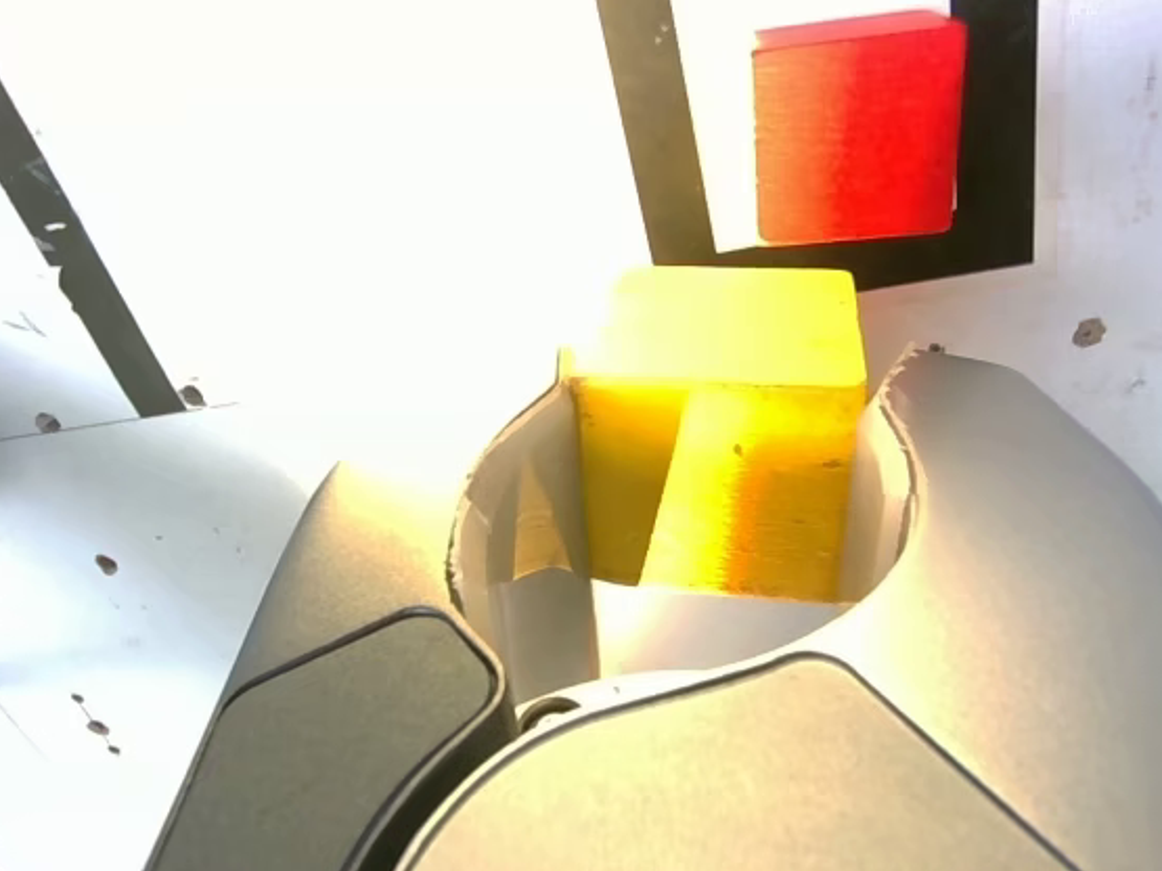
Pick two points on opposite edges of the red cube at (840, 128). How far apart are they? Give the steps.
Actual span ~ 4.0 cm
Endpoints: (754, 131), (959, 125)
Span in pixels = sqrt((959 - 754)**2 + (131 - 125)**2) = 205 px
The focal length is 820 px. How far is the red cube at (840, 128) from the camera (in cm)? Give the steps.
Distance = focal length * actual span / span in pixels = 820 * 4.0 / 205 = 16.0 cm
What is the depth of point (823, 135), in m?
0.166
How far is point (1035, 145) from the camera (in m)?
0.196
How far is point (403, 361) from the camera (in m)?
0.257
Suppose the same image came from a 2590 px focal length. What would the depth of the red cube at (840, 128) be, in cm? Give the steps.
Distance = focal length * actual span / span in pixels = 2590 * 4.0 / 205 = 50.5 cm
